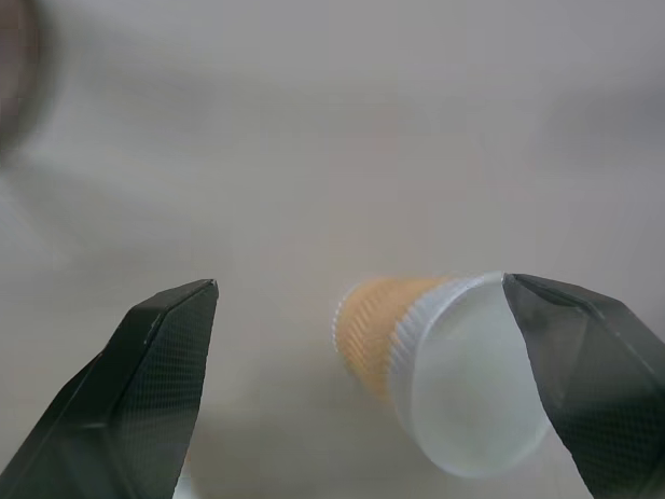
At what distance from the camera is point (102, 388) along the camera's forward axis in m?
0.060

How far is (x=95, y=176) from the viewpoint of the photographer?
0.176 meters

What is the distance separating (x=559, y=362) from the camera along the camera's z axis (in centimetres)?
8.2

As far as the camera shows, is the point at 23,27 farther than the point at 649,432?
Yes

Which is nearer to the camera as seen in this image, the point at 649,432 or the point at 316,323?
the point at 649,432

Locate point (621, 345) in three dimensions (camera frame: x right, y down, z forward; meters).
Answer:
(0.045, 0.015, 0.067)

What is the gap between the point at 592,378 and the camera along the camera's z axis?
7.3 cm

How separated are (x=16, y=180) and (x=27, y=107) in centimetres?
2.9

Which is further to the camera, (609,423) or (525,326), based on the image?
(525,326)

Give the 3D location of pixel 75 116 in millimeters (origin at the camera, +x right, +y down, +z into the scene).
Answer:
(-105, -54, 172)

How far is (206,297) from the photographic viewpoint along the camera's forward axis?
9.6 cm

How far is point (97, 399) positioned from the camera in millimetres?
59

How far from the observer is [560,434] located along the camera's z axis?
81 mm

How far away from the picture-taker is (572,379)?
7.8 centimetres

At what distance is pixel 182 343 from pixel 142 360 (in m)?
0.016

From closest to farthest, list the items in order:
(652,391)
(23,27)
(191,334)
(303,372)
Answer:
(652,391), (191,334), (23,27), (303,372)

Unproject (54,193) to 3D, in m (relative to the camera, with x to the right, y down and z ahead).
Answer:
(-0.113, -0.023, 0.170)

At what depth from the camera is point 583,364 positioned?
7.5 cm

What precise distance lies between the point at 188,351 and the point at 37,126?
14.1cm

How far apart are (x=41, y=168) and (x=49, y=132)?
0.59 inches

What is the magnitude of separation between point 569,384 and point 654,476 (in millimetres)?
18

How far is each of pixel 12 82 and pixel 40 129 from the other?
20 mm

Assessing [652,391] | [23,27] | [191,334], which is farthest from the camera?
[23,27]
